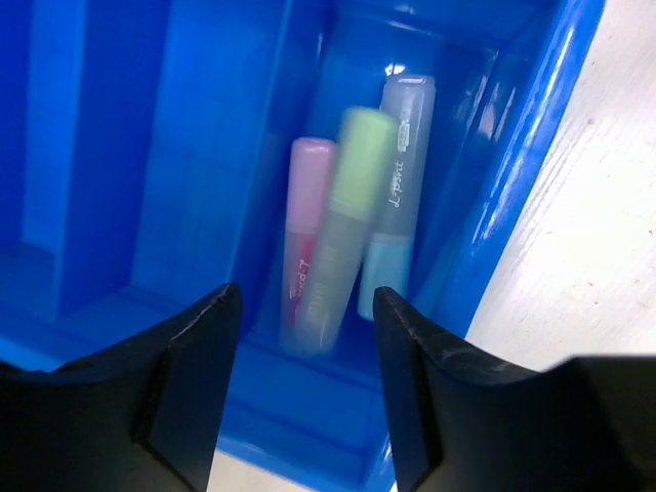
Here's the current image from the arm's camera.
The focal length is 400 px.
(1) Is the pale blue highlighter @ (400, 174) less than 140 millimetres from where the fingers end?
1. No
2. Yes
Solution: 2
(2) How far must I translate sideways so my jaws align with the blurred green highlighter @ (343, 205)? A rough figure will do.
Solution: 15 millimetres to the right
(3) How far the fingers are from the pink highlighter @ (305, 205)?
1. 57 millimetres
2. 31 millimetres
Solution: 1
